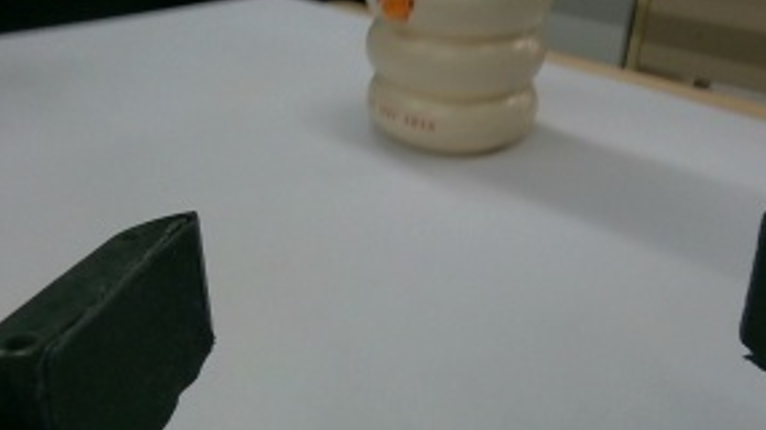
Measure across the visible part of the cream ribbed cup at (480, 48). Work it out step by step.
Actual size ≈ 9.6 cm
Endpoints: (366, 48), (543, 48)
Size in the image = 543 - 366 = 177 px
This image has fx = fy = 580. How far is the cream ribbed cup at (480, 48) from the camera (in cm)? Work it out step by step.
Distance = focal length × actual size / size in the image = 580 × 9.6 / 177 = 31.5 cm
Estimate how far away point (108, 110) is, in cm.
37.1
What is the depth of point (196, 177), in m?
0.30
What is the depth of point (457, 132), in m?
0.31
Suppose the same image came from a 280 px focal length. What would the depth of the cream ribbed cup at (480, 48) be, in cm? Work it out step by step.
Distance = focal length × actual size / size in the image = 280 × 9.6 / 177 = 15.2 cm
